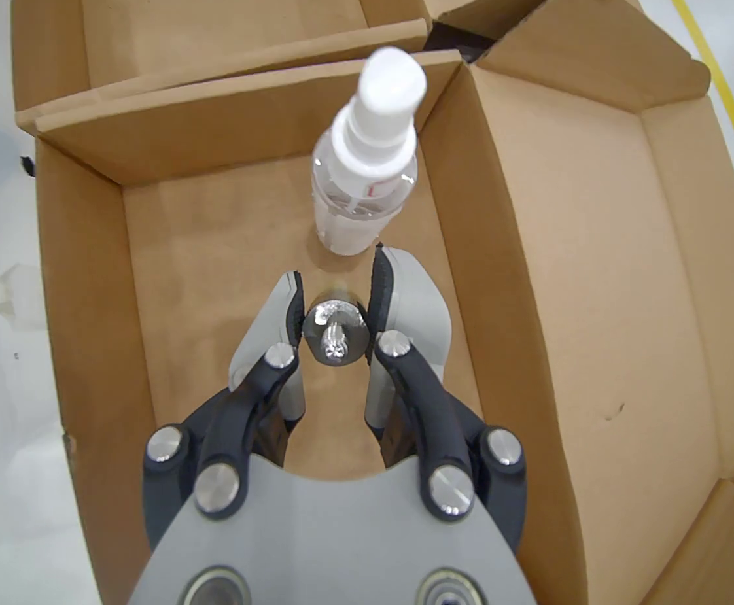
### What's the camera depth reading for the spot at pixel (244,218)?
0.197 m

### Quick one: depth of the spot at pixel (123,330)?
0.171 m

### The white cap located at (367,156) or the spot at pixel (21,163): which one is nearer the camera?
the white cap located at (367,156)

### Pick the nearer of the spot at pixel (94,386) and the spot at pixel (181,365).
the spot at pixel (94,386)

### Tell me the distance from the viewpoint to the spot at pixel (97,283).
0.153 m

